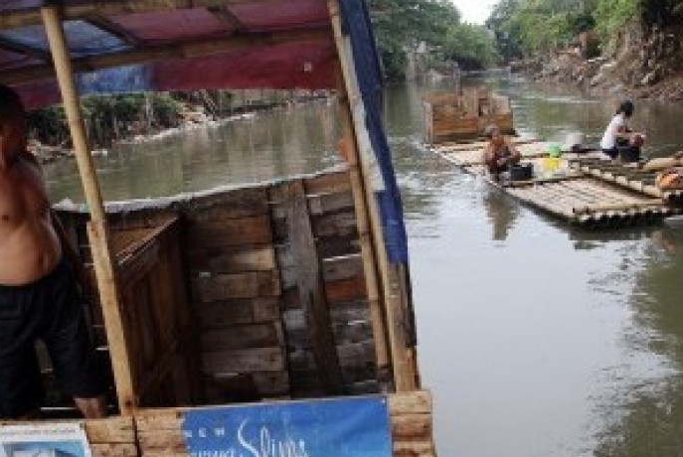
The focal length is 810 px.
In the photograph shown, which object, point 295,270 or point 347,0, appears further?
point 295,270

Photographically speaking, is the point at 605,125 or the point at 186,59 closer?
the point at 186,59

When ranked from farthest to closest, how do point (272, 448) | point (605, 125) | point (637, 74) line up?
1. point (637, 74)
2. point (605, 125)
3. point (272, 448)

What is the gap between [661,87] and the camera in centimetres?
3004

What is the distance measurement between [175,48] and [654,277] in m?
7.16

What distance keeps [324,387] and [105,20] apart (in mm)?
2779

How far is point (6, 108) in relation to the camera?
3636mm

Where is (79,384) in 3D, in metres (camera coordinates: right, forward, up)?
(-1.27, 3.87, -0.76)

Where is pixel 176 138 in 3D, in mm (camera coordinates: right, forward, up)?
(-7398, 36129, 4032)

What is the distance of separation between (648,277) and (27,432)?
26.6 ft

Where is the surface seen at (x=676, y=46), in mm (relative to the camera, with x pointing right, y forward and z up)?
(12179, 29894, 6634)

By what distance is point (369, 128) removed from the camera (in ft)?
11.6

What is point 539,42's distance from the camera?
215ft

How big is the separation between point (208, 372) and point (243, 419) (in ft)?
6.96

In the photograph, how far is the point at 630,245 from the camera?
36.2ft

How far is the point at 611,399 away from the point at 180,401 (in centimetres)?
395

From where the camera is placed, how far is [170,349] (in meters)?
4.61

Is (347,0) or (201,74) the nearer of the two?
(347,0)

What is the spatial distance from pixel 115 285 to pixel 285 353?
2.10m

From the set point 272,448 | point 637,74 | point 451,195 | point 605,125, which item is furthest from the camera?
point 637,74

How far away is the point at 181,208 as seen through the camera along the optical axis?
5255 millimetres

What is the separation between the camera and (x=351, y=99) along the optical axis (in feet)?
11.6

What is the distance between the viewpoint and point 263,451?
3415mm
